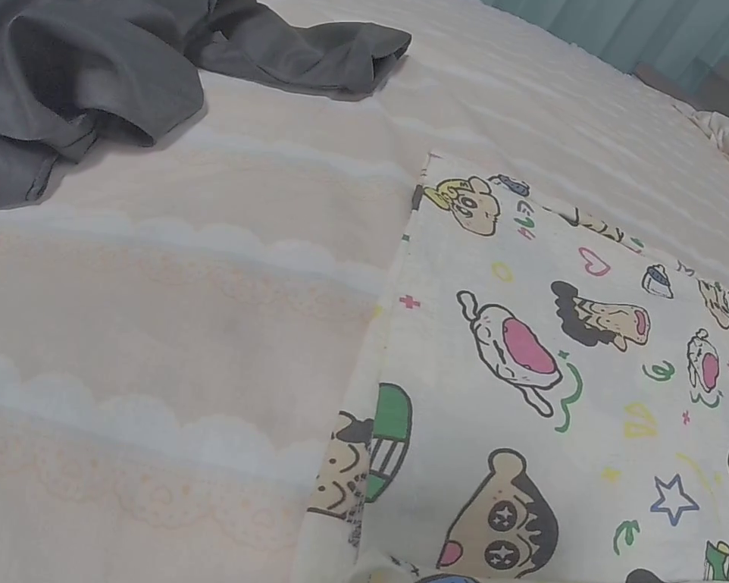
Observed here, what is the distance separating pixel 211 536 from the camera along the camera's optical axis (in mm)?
89

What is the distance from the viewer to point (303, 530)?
0.305ft

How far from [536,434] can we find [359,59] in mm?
253

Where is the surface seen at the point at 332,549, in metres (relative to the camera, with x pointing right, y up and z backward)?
(-0.011, -0.067, -0.090)

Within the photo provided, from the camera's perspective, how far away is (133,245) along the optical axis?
15.2 cm

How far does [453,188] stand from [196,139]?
0.139m

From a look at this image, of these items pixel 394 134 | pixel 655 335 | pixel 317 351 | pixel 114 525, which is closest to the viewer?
pixel 114 525

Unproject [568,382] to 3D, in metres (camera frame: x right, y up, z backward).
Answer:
(0.083, -0.034, -0.143)

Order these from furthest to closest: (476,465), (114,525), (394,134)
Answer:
(394,134)
(476,465)
(114,525)

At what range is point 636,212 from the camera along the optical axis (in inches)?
11.13

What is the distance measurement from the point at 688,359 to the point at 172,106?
12.38 inches

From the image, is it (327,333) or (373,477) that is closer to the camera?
(373,477)

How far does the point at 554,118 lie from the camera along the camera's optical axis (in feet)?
1.202

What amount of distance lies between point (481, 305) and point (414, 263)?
0.033 m

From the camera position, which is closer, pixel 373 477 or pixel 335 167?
pixel 373 477

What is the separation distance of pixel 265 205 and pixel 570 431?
0.158 meters

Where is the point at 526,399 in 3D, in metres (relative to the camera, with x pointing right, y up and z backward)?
(0.059, -0.038, -0.132)

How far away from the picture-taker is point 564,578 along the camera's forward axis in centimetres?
8.8

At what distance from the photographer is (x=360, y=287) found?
0.511ft

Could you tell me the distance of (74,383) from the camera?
110mm

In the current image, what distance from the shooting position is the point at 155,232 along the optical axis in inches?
6.25

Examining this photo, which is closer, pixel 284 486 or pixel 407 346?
pixel 284 486

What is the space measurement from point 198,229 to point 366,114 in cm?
14.7
